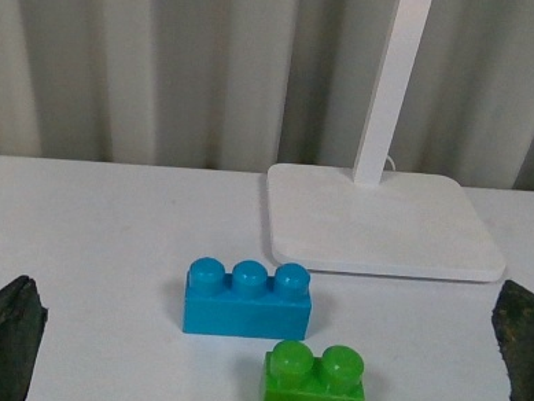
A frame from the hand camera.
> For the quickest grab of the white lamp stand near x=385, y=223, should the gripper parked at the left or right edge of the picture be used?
Right
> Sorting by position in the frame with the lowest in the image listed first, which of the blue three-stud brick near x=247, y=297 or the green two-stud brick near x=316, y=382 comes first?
The green two-stud brick
